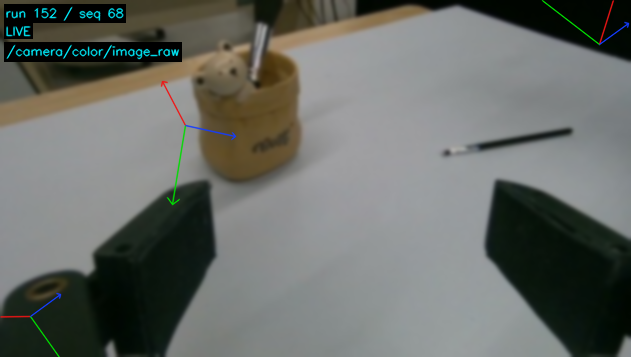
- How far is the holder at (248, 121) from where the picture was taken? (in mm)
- Its depth is about 236 mm.
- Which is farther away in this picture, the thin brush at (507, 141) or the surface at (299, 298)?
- The thin brush at (507, 141) is farther.
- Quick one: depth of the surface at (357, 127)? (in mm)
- Close to 331 mm.
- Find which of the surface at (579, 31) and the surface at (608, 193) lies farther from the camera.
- The surface at (579, 31) is further.
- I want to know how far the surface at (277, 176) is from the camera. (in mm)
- 277 mm.
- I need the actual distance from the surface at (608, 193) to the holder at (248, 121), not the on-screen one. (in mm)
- Estimated: 297 mm.
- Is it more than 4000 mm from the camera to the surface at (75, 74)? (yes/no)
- No
